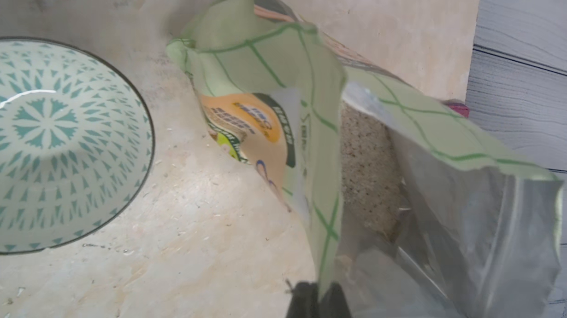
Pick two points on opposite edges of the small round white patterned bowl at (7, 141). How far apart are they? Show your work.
Real size ≈ 11.2 cm
Edges: (8, 38), (8, 252)
Apparent size = 252 − 38 = 214 px
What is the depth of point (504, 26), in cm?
52.6
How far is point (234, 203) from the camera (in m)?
0.32
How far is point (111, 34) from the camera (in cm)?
22.2
